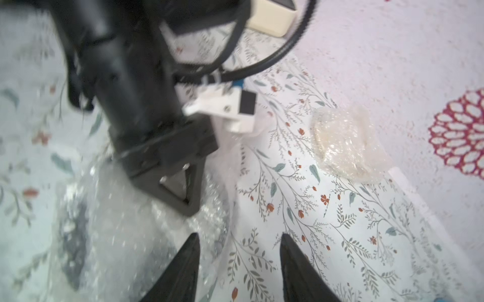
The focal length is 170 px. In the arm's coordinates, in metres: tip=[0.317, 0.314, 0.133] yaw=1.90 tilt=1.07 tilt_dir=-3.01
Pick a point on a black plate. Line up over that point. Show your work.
Black plate: pixel (75, 225)
Spot straight below the gripper: (203, 254)
Offset right in the image ≈ -0.126 m
Offset up in the image ≈ 0.019 m
Image right, in the arm's axes = (cos(yaw), sin(yaw)) = (cos(1.90), sin(1.90)) = (-0.323, 0.946)
Image up, in the arm's axes = (-sin(yaw), cos(yaw)) = (-0.946, -0.323)
Move = offset right * image right + offset up * image up = -0.126 * (-0.323, 0.946) + 0.019 * (-0.946, -0.323) = (0.023, -0.125) m
Goal = tip + move = (0.317, 0.314) + (0.023, -0.125) = (0.340, 0.189) m
Distance to move = sqrt(0.023^2 + (-0.125)^2) = 0.127 m
Already lined up (within 0.02 m)? 0.127 >= 0.02, so no
